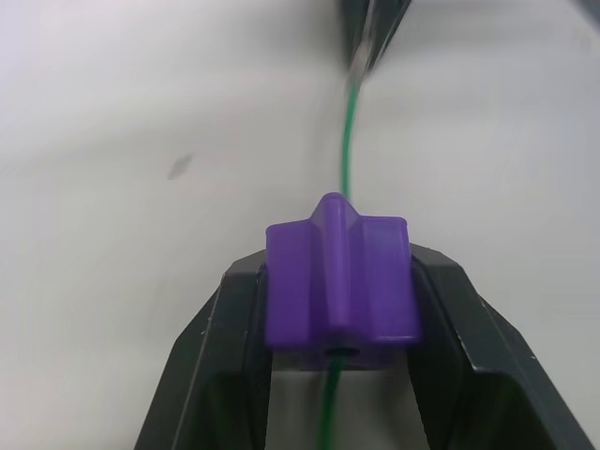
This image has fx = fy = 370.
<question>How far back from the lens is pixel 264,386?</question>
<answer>7.1 centimeters</answer>
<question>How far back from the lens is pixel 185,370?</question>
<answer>6.0 centimeters</answer>
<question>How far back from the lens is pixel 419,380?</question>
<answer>7.4 centimeters</answer>
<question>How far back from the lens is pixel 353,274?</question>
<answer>7.1 centimeters</answer>
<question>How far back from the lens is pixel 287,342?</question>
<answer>6.8 centimeters</answer>
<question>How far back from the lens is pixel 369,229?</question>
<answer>7.9 centimeters</answer>
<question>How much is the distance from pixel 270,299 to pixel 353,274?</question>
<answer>1.7 centimeters</answer>
